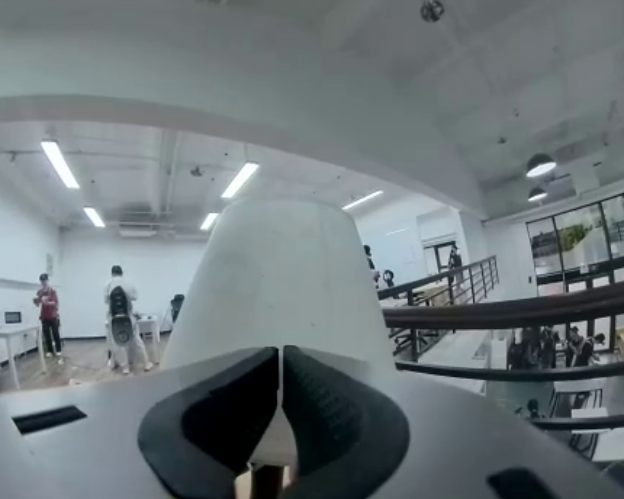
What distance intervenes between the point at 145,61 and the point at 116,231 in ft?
20.783

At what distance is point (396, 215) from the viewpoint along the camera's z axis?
5.989 m

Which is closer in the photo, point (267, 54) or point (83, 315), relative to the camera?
point (267, 54)

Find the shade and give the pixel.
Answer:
(282, 286)

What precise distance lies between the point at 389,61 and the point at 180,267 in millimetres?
7000

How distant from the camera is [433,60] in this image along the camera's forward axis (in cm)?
229.7

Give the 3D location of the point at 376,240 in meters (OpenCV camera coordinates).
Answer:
(1.790, -0.252, 6.074)

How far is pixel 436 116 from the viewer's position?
3517mm

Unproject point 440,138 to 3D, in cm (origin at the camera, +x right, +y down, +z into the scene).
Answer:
(249.9, -206.4, 370.3)

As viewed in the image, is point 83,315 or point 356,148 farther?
point 83,315

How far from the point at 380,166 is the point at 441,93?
7.459 ft

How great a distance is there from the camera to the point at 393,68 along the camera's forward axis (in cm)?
247.8

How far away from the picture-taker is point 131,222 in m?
5.015

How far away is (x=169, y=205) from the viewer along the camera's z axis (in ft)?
16.642

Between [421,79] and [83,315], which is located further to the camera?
[83,315]

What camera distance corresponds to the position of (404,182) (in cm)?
274.7

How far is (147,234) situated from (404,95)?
276.18 inches

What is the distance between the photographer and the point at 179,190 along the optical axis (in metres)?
4.798
